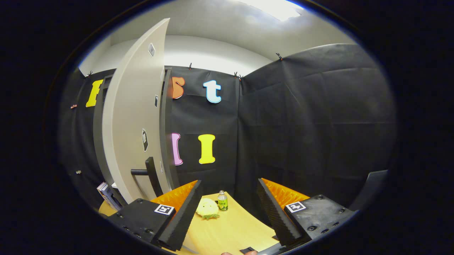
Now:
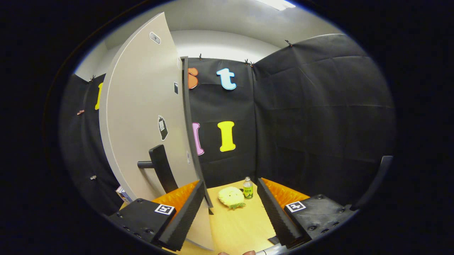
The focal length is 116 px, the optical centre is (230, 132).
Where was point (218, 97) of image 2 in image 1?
[201, 109]
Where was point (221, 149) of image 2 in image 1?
[200, 161]
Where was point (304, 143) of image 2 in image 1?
[283, 161]
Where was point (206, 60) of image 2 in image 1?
[195, 70]
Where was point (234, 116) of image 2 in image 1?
[216, 129]
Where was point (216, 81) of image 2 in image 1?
[201, 93]
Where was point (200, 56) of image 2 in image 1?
[190, 65]
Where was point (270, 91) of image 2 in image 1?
[254, 106]
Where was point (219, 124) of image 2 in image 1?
[200, 137]
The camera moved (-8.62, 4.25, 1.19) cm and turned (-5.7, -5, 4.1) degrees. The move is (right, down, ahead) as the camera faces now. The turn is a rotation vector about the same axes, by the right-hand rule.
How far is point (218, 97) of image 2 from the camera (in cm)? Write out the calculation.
In image 1: (201, 109)
Lens distortion: too large to triangulate
Depth by eye ≈ 104.8 cm
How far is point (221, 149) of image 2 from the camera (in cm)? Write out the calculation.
In image 1: (200, 161)
Lens distortion: too large to triangulate
Depth by eye ≈ 109.3 cm
